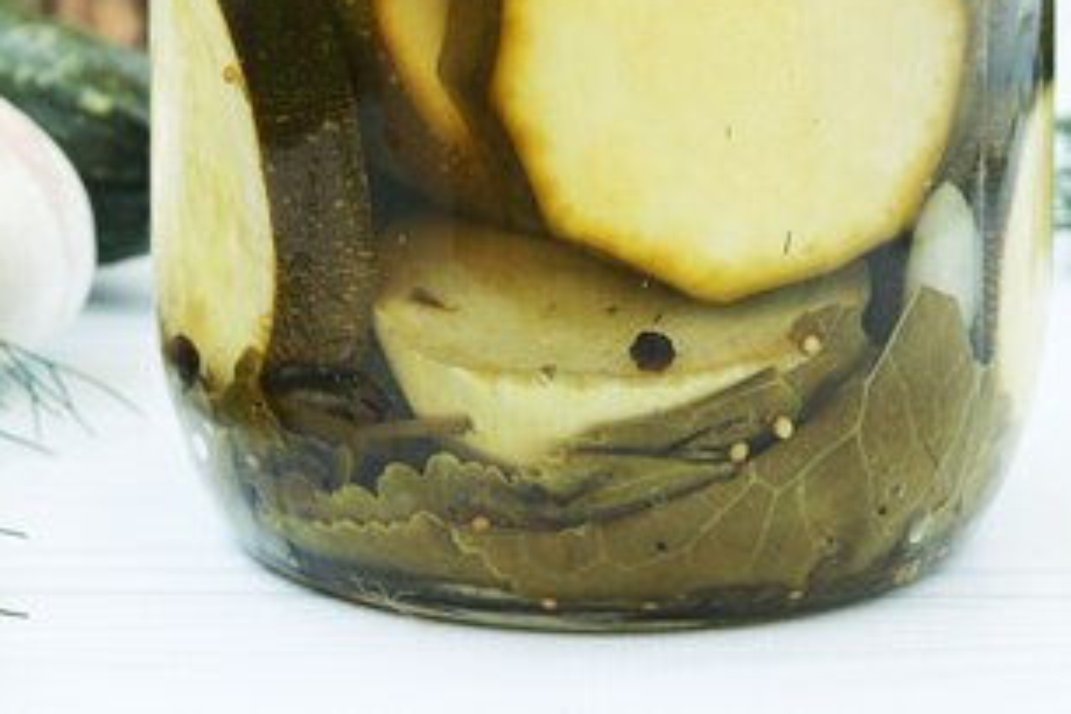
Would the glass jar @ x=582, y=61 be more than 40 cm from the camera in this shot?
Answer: yes
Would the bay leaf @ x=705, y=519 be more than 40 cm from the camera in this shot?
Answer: yes
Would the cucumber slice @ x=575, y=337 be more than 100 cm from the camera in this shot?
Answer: no
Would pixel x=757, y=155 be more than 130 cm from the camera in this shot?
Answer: no
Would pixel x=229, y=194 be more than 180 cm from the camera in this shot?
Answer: no
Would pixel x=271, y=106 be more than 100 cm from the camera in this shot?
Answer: no
